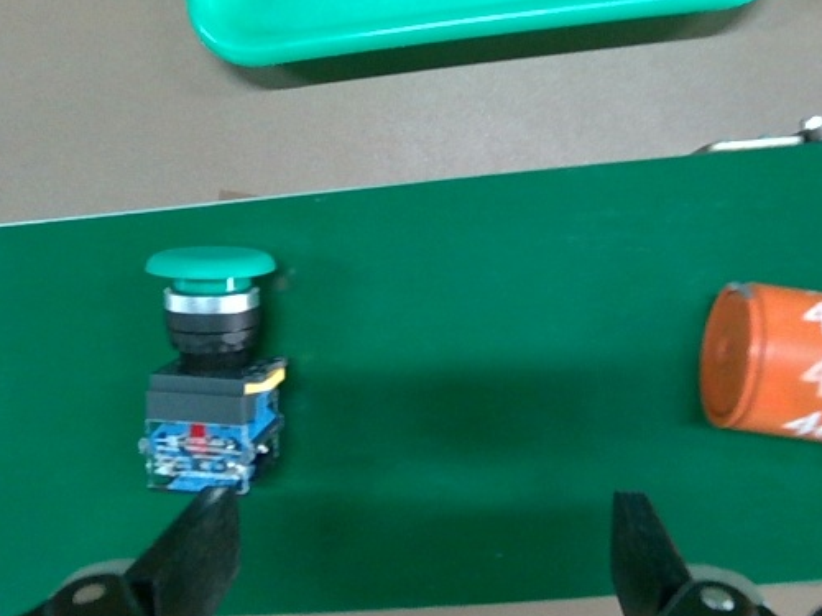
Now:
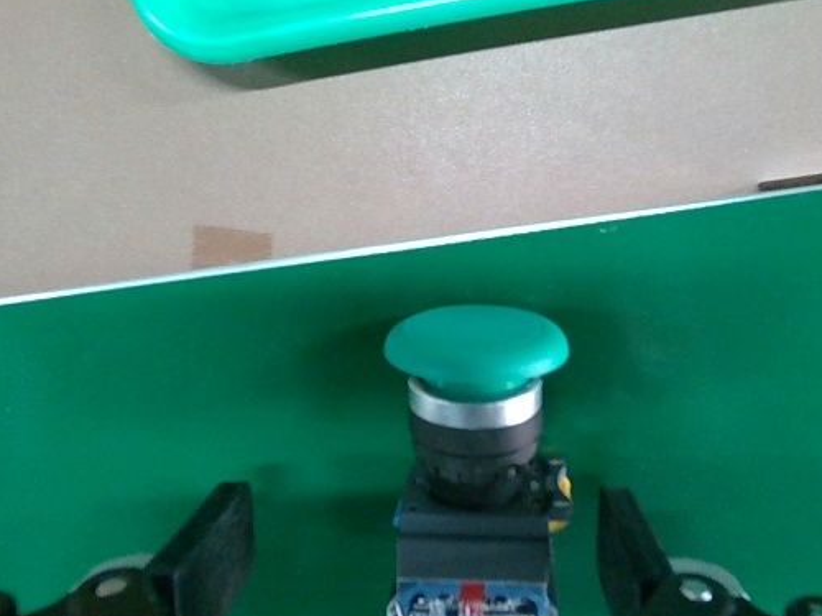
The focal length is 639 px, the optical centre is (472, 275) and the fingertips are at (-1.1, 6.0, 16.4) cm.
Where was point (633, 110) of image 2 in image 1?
[559, 117]
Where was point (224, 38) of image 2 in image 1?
[254, 47]
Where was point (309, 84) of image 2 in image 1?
[316, 87]
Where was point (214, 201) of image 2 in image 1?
[237, 172]
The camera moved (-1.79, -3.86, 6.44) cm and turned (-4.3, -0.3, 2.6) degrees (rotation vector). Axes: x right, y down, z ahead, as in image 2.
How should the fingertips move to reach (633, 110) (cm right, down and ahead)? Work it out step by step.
In image 1: (559, 117)
Lens distortion: small
Without the rotation = (559, 117) rotated by (4.3, 0.3, -2.6) degrees = (556, 61)
Disparity in x = 556 - 633 = -77 px
Pixels from centre = 556 - 472 = 84 px
Depth = (focal length * move right - pixels from centre * move ahead) / disparity = (639 * (-1.79) - 84 * 6.44) / (-77) = (-1143.81 - 540.96) / (-77) = -1684.77 / (-77) = 21.9 cm
Right of the camera = (x - centre x) * depth / focal length = (633 - 472) * 21.9 / 639 = 5.5 cm
Down from the camera = (y - centre y) * depth / focal length = (110 - 275) * 21.9 / 639 = -5.7 cm
From the fingertips = (right, down, depth) - fingertips = (5.5, -5.7, 21.9) - (-1.1, 6.0, 16.4) = (6.6, -11.7, 5.5) cm
If I closed now, would that point be between the fingertips? no
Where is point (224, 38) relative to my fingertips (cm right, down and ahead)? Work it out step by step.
In image 1: (254, 47)
Lens distortion: small
Without the rotation = (254, 47) rotated by (4.3, 0.3, -2.6) degrees = (240, 2)
Disparity in y = 2 - 38 = -36 px
Pixels from centre = 2 - 275 = -273 px
Depth = (focal length * move down - pixels from centre * move ahead) / disparity = (639 * (-3.86) - (-273) * 6.44) / (-36) = (-2466.54 - (-1758.12)) / (-36) = -708.42 / (-36) = 19.7 cm
Right of the camera = (x - centre x) * depth / focal length = (224 - 472) * 19.7 / 639 = -7.6 cm
Down from the camera = (y - centre y) * depth / focal length = (38 - 275) * 19.7 / 639 = -7.3 cm
From the fingertips = (right, down, depth) - fingertips = (-7.6, -7.3, 19.7) - (-1.1, 6.0, 16.4) = (-6.5, -13.3, 3.3) cm
If I closed now, would that point be between the fingertips? no
